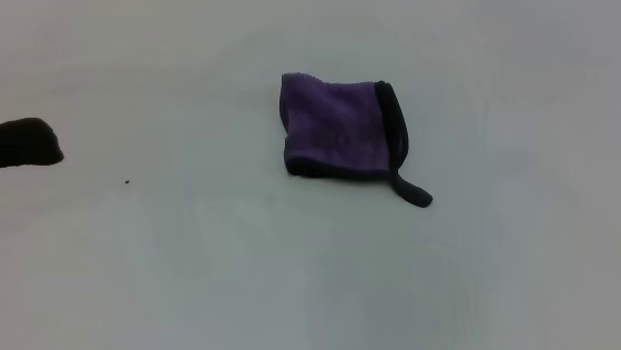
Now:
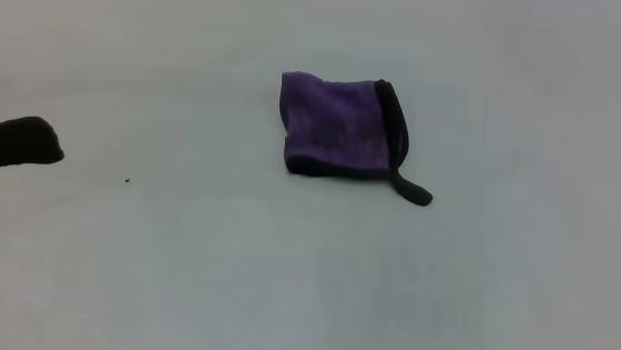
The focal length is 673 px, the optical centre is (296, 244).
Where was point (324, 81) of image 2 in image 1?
[324, 82]
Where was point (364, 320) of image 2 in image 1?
[364, 321]
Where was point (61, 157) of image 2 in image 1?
[61, 158]
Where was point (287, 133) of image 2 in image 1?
[287, 135]
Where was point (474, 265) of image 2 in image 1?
[474, 266]
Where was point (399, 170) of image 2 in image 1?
[399, 171]
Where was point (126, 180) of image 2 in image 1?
[126, 181]
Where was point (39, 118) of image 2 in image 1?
[38, 119]
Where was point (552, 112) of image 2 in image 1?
[552, 113]
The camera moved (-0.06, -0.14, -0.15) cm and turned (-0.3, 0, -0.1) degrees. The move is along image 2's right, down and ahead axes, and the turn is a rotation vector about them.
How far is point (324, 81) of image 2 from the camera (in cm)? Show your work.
In image 1: (324, 82)
Lens distortion: small
Without the rotation = (324, 82) rotated by (0.3, 0, 0.1) degrees = (324, 78)
Parallax in y = 78 - 81 = -3 px, too small to triangulate
Depth ≈ 63.7 cm
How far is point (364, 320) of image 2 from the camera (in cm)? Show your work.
In image 1: (364, 321)
Lens distortion: small
Without the rotation = (364, 321) rotated by (0.3, 0, 0.1) degrees = (364, 318)
Parallax in y = 318 - 320 = -2 px, too small to triangulate
Depth ≈ 52.1 cm
